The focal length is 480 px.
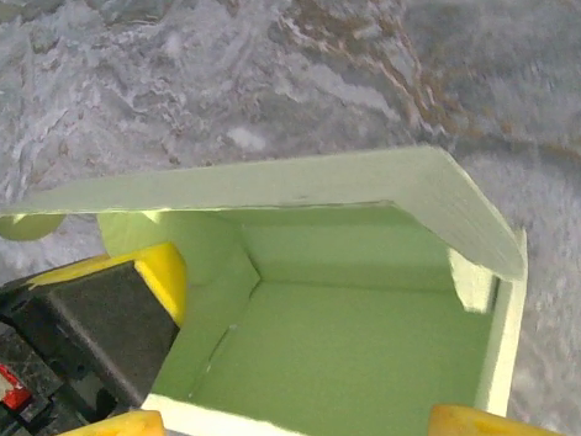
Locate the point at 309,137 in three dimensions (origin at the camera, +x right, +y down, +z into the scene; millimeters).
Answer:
(11, -48, 291)

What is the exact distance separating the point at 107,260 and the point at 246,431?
0.09 metres

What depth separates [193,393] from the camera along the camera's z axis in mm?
237

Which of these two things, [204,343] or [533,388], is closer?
[533,388]

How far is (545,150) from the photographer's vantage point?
22.2cm

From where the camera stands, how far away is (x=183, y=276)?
21.9cm

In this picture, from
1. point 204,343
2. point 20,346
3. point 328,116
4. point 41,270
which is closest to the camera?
point 20,346

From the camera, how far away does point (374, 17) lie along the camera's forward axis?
0.28 metres

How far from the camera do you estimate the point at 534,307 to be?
0.697 feet

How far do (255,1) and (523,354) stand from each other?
0.27 metres

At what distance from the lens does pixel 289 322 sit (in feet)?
0.81

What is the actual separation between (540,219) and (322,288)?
11.1 centimetres

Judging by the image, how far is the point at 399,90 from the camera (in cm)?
26.5

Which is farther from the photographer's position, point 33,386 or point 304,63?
point 304,63

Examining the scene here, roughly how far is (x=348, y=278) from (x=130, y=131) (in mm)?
226

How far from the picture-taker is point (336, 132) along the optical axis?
28.2 cm

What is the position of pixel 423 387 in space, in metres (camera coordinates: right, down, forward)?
(0.055, 0.070, 0.194)

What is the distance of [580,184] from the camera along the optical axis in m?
0.21

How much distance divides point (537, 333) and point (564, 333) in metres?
0.01

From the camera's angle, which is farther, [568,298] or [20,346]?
[568,298]

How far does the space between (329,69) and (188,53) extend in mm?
122

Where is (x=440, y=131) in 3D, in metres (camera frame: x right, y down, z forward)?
(0.077, -0.044, 0.249)

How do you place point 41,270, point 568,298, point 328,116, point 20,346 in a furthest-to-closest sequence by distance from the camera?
point 41,270, point 328,116, point 568,298, point 20,346
